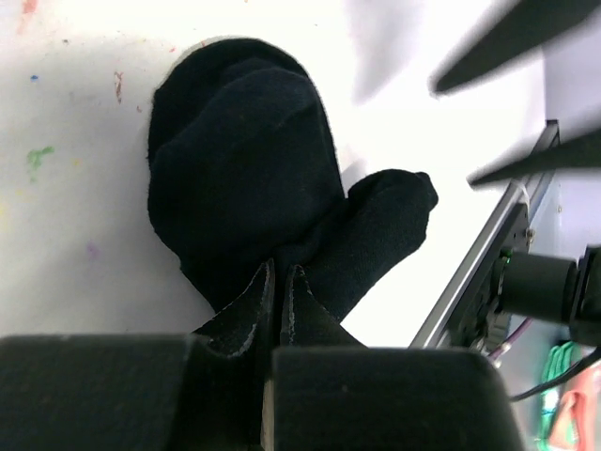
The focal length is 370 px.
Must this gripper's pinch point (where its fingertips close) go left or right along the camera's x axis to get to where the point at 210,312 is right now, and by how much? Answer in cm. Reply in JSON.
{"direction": "left", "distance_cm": 2.9}

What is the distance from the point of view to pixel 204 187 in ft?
0.39

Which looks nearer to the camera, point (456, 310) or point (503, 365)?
point (456, 310)

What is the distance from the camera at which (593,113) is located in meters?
0.48

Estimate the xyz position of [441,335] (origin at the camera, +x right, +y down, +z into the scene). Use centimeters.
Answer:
(11.8, 8.9, 30.2)

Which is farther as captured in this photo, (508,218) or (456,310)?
(508,218)

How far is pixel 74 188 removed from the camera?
10.6cm

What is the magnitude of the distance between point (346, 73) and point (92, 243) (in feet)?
0.47

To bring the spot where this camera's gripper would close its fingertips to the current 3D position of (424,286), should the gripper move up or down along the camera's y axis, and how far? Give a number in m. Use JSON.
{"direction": "down", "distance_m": 0.026}

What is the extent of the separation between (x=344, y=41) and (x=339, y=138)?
47mm

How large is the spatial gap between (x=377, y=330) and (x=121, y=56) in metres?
0.20

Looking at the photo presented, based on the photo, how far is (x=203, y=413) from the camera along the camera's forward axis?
42mm

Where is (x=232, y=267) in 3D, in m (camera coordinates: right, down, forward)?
(-0.024, 0.014, 0.134)

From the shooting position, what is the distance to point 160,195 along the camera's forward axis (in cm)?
11.8

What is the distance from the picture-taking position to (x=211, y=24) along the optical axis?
0.430ft

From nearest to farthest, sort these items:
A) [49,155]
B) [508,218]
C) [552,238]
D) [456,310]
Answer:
[49,155]
[456,310]
[508,218]
[552,238]

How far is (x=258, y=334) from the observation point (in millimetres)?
79

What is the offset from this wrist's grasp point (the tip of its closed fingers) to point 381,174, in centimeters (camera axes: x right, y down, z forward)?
(4.3, -4.2, 1.7)

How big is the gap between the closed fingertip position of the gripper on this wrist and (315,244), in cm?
1.7

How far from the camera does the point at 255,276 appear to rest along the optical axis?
125 mm

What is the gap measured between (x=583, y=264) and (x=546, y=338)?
0.39 metres

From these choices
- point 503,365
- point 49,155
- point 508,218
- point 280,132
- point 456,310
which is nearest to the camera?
point 49,155

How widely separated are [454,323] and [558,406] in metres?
0.50

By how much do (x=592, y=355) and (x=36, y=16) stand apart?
0.40 meters

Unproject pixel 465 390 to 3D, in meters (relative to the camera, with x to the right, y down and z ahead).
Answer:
(0.014, 0.013, 0.030)

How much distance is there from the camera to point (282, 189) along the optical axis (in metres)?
0.13

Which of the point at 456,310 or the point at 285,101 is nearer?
the point at 285,101
